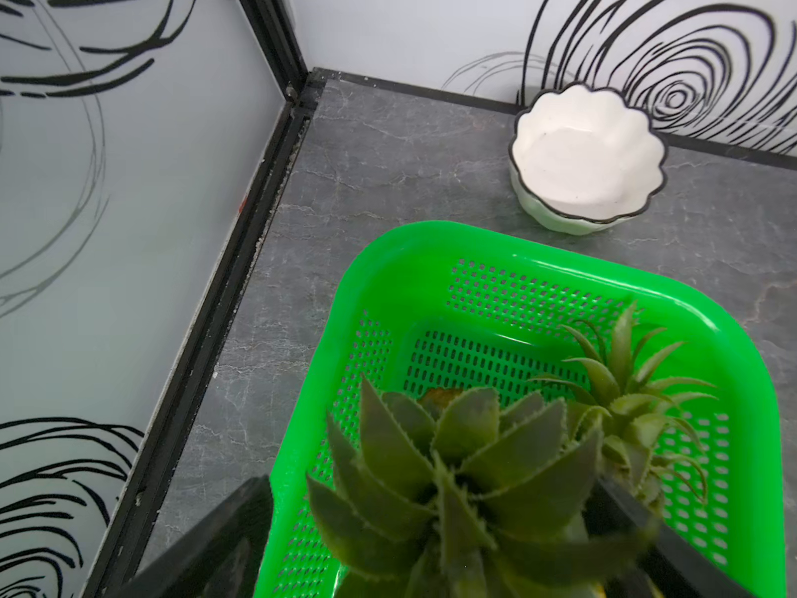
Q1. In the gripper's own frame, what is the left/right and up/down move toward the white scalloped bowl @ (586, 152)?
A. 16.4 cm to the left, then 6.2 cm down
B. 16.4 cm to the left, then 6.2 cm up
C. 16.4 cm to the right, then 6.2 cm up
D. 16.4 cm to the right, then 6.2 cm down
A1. C. 16.4 cm to the right, then 6.2 cm up

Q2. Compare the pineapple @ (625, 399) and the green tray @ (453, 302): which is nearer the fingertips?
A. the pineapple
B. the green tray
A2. A. the pineapple

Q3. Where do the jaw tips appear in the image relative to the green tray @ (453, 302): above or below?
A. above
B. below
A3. B. below

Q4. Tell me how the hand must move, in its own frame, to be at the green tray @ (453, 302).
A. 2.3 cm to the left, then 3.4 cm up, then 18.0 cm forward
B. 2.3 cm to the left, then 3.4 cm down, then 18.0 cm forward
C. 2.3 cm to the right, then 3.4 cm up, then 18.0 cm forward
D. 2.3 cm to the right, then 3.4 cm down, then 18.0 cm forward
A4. D. 2.3 cm to the right, then 3.4 cm down, then 18.0 cm forward

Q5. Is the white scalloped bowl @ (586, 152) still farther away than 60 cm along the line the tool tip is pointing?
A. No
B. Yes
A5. A. No

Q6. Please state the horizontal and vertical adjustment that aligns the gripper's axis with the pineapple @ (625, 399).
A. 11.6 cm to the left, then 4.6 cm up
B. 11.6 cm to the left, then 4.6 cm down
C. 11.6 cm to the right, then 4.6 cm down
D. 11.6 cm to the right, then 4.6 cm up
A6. C. 11.6 cm to the right, then 4.6 cm down

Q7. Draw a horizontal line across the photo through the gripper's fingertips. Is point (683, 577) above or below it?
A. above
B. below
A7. B. below

